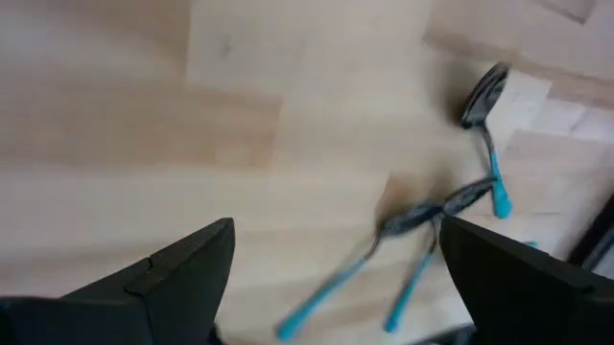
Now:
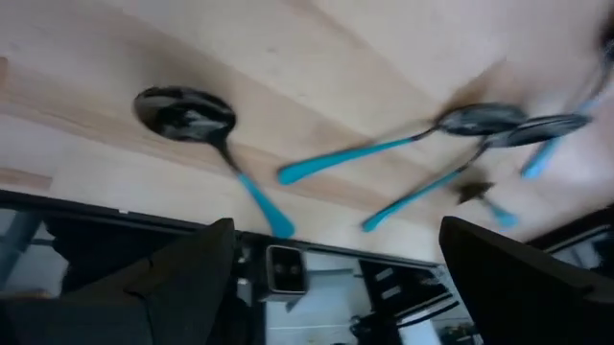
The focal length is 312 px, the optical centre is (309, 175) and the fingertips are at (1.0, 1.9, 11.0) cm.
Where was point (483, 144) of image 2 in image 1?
[434, 224]
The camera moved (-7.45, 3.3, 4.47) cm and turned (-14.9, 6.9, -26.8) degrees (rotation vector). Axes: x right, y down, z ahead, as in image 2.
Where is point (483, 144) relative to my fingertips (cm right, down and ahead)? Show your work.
Match in image 1: (434, 224)
Lens distortion: small
With the camera's turn undone = (434, 224) rotated by (14.9, -6.9, 26.8) degrees = (376, 185)
Disparity in x = 376 - 483 = -107 px
Pixels from centre = 376 - 309 = 67 px
Depth = (focal length · move right - pixels from centre · move ahead) / disparity = (312 · (-7.45) - 67 · 4.47) / (-107) = (-2324.4 - 299.49) / (-107) = -2623.89 / (-107) = 24.5 cm
Right of the camera = (x - centre x) · depth / focal length = (483 - 309) · 24.5 / 312 = 13.7 cm
Down from the camera = (y - centre y) · depth / focal length = (144 - 175) · 24.5 / 312 = -2.4 cm
From the fingertips = (right, down, depth) - fingertips = (13.7, -2.4, 24.5) - (1.0, 1.9, 11.0) = (12.7, -4.3, 13.5) cm
Between the fingers? no
